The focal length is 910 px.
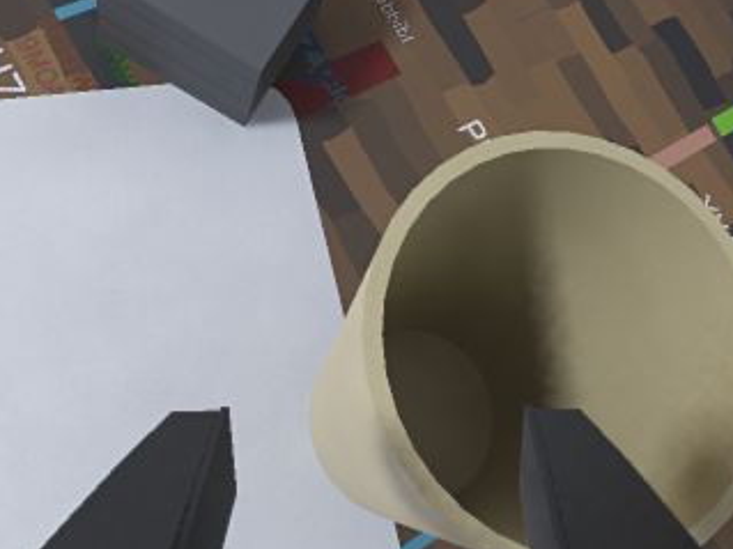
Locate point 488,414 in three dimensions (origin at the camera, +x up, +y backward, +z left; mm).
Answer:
(-36, -234, -31)

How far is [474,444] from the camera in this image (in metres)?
0.23

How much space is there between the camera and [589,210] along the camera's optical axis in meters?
0.17

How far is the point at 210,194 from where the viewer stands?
235 mm

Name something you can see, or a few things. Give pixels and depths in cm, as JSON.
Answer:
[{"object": "cup", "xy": [545, 322], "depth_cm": 20.3}]

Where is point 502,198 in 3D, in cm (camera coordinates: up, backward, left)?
(1.4, -16.6, -2.5)

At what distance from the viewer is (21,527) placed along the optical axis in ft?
0.67

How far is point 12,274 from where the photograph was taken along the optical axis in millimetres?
218

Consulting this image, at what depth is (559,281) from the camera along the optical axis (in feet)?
0.62

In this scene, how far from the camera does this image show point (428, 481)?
13.0 cm

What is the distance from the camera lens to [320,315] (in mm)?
234

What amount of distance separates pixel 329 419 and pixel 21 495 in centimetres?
7.5
